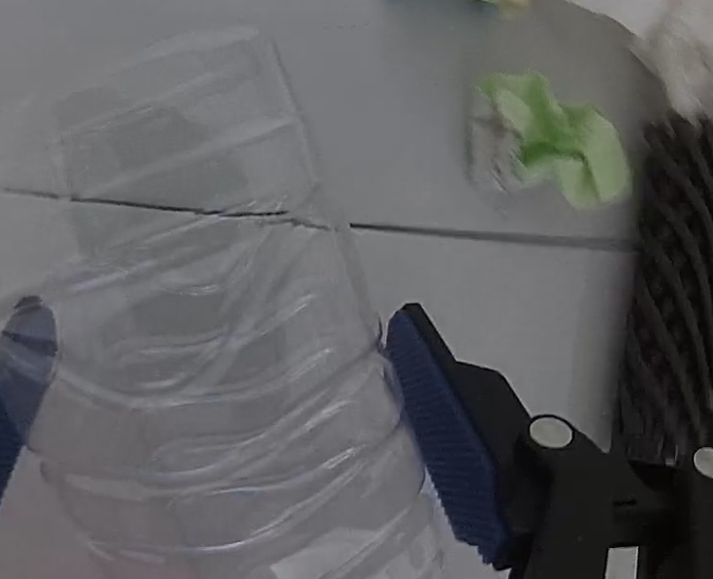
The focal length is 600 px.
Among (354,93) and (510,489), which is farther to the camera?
(354,93)

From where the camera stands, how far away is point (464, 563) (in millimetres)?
167

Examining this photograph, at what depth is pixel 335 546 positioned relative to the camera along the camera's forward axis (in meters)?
0.15

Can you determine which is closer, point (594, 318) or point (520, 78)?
point (520, 78)

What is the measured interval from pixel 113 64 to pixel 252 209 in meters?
0.05

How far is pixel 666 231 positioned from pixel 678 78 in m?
0.04

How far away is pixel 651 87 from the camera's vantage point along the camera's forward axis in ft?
0.57

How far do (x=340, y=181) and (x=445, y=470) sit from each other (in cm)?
7.9

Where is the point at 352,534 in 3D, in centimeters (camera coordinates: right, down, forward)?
(0.2, 6.8, 15.6)

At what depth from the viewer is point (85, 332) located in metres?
0.13

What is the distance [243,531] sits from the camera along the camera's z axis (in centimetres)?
14.7

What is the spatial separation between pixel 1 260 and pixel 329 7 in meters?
0.11

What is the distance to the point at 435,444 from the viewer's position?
106mm

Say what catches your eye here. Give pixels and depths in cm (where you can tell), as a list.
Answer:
- green wad (545, 142): 13.9 cm
- clear bottle (209, 365)
- black mat (686, 258): 15.6 cm

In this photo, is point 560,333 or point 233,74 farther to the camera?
point 560,333

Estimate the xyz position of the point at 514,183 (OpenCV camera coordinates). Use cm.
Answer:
(4.0, -2.5, 14.5)

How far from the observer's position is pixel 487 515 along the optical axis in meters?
0.09

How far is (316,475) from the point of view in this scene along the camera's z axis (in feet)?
0.50
